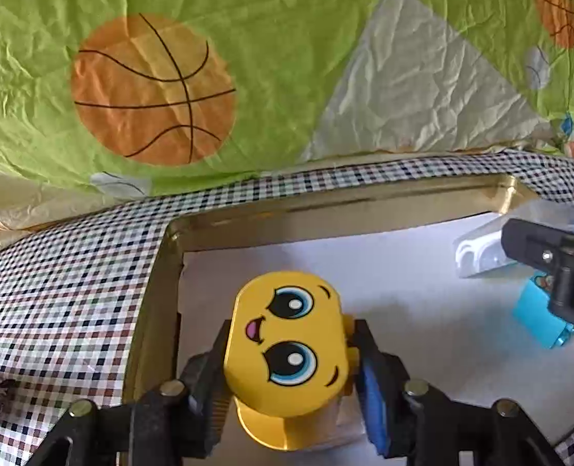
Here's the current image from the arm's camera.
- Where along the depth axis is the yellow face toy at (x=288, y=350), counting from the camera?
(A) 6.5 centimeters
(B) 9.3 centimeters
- (B) 9.3 centimeters
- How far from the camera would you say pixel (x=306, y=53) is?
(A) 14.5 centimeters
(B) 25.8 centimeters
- (B) 25.8 centimeters
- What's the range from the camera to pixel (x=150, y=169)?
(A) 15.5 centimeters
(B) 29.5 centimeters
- (B) 29.5 centimeters
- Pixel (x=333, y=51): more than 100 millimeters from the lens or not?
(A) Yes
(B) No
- (A) Yes
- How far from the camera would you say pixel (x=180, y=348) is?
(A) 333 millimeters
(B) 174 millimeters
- (B) 174 millimeters
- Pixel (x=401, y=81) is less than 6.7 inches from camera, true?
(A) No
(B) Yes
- (A) No
